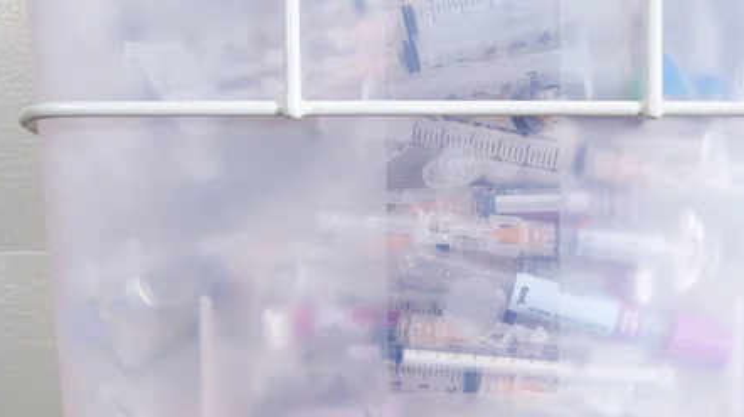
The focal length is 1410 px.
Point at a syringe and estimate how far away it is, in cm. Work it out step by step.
Location: (539, 367)
Edges: (401, 353), (670, 377)
Size in the image = sqrt((670 - 401)^2 + (377 - 353)^2) = 270 px
True size ≈ 9.0 cm
Distance = focal length * true size / size in the image = 1410 * 9.0 / 270 = 47.0 cm
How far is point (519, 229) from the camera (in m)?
0.463
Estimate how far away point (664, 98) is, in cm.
45.5
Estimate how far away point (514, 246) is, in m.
0.463
